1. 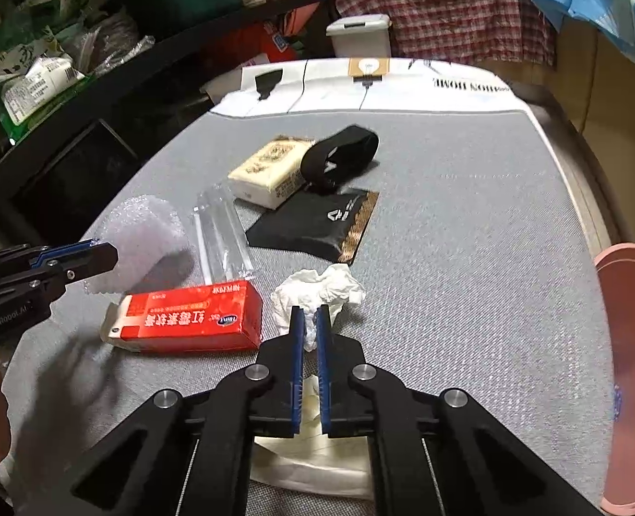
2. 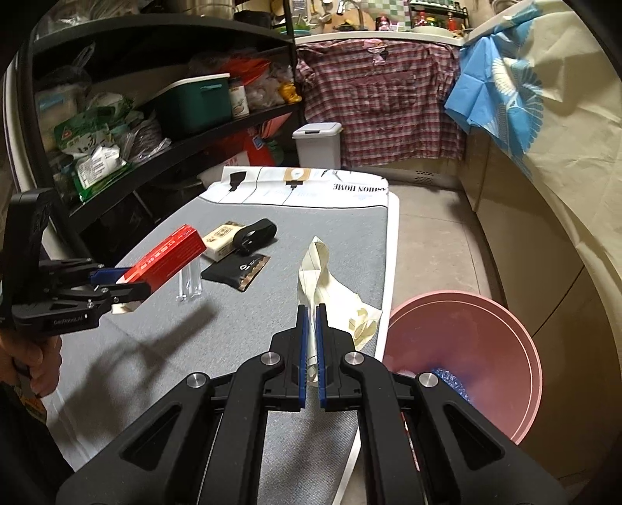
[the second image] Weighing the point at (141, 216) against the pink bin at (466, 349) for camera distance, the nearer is the pink bin at (466, 349).
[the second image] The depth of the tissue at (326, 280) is 0.157 m.
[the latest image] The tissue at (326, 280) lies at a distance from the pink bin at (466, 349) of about 0.328 m.
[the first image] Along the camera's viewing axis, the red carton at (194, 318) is 0.153 m out.
